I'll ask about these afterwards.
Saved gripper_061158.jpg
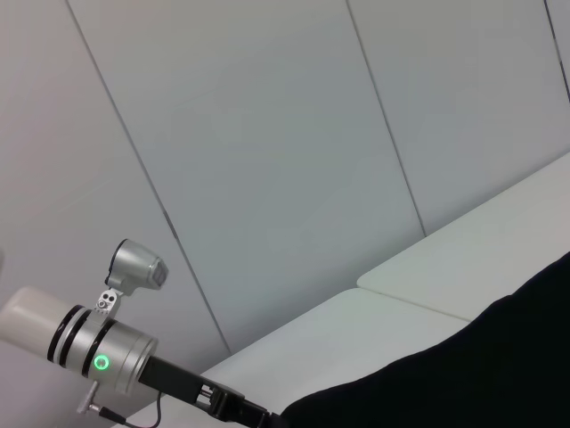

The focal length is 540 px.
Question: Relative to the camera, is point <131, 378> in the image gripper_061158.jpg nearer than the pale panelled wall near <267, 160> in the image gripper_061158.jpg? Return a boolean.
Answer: True

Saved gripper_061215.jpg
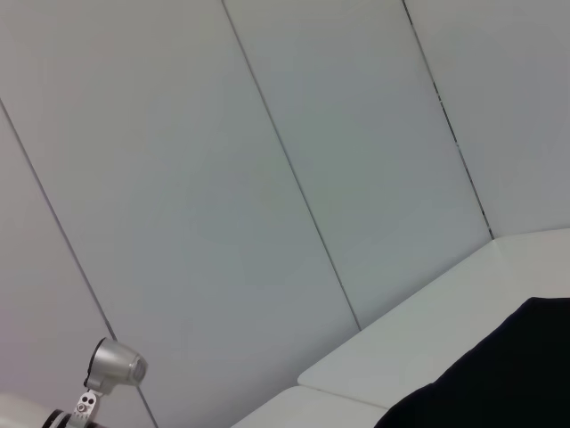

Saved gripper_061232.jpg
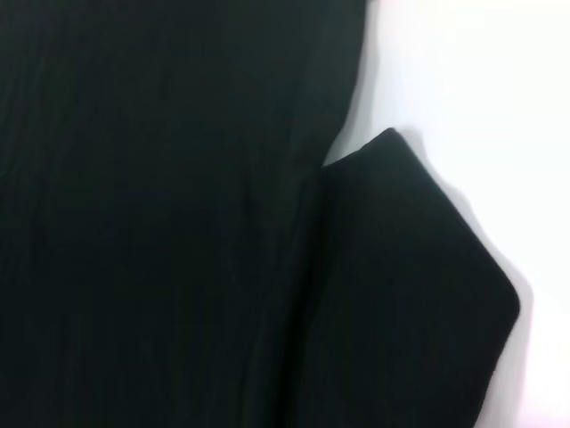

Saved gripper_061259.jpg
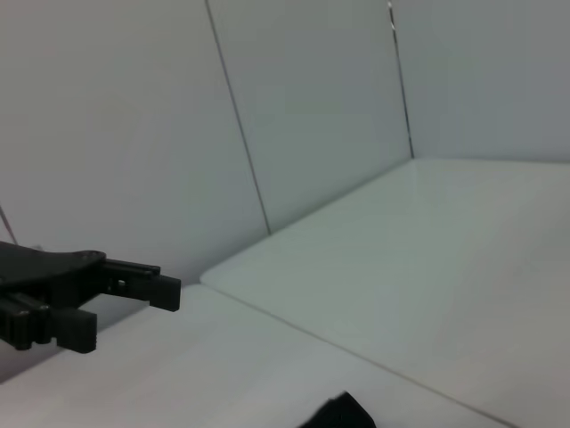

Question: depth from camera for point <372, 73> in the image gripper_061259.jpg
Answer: Roughly 107.1 cm from the viewpoint.

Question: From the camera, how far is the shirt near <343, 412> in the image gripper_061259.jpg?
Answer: 50.9 cm from the camera.

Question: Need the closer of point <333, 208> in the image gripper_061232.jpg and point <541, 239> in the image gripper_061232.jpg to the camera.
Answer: Closer: point <541, 239> in the image gripper_061232.jpg

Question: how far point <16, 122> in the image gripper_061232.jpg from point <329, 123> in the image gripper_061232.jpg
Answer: They're about 24.9 cm apart.

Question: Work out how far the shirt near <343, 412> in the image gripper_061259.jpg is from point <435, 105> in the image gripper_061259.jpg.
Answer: I get 74.1 cm.

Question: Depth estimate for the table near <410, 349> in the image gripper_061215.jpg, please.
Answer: Somewhere near 82.6 cm.

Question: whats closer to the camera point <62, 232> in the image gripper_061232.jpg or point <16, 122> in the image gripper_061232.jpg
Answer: Point <62, 232> in the image gripper_061232.jpg is nearer.

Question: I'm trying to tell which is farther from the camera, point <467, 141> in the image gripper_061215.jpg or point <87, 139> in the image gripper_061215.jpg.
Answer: That would be point <467, 141> in the image gripper_061215.jpg.

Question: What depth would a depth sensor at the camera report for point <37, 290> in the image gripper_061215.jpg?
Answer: I'd estimate 77.1 cm.

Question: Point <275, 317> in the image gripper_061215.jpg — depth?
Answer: 93.4 cm from the camera.

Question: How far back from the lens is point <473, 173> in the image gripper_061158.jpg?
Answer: 97.8 cm or so.

